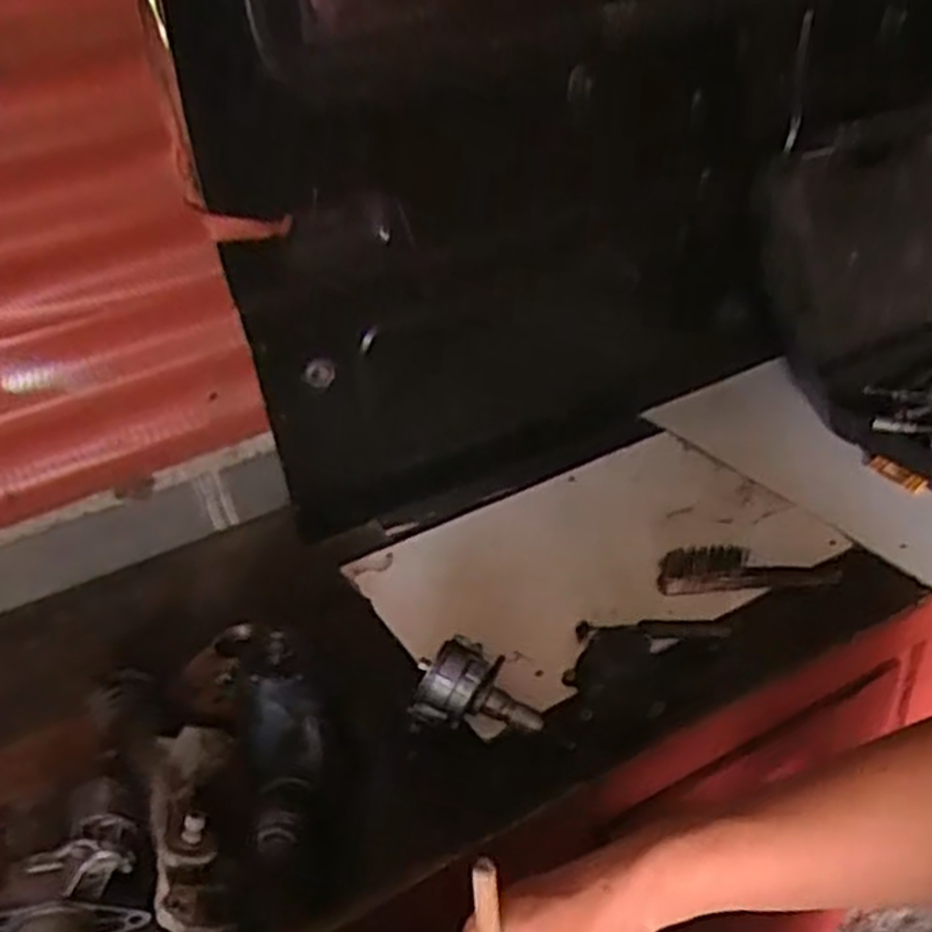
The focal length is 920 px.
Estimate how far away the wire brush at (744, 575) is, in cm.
109.0
